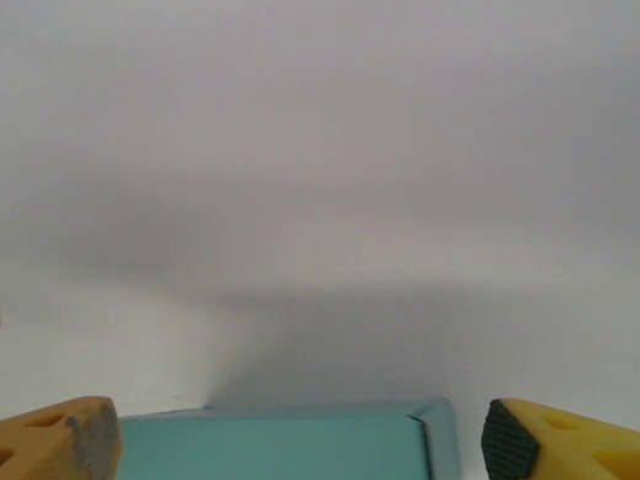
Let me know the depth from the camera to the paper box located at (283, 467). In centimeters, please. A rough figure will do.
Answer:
The distance between the lens and the paper box located at (283, 467) is 17 centimeters.
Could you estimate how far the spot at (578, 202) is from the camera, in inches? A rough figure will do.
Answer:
Relative to the camera, the spot at (578, 202) sits at a depth of 10 inches.
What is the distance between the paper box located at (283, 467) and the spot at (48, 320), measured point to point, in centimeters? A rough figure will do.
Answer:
The distance separating the paper box located at (283, 467) and the spot at (48, 320) is roughly 27 centimeters.
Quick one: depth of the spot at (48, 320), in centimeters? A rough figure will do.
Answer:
The spot at (48, 320) is at a depth of 36 centimeters.
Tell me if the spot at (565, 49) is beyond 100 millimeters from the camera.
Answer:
Yes
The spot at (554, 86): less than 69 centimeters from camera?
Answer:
Yes
